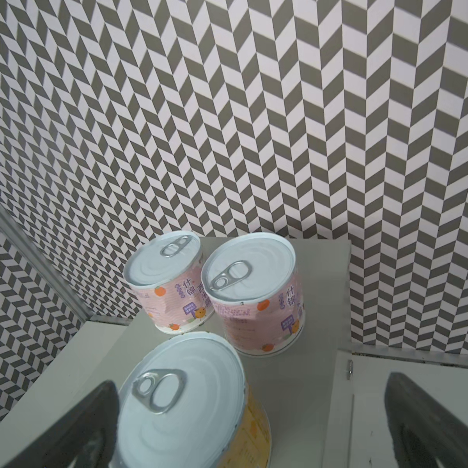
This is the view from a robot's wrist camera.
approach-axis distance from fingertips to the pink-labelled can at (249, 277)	101 mm
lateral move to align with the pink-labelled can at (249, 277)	6 mm right
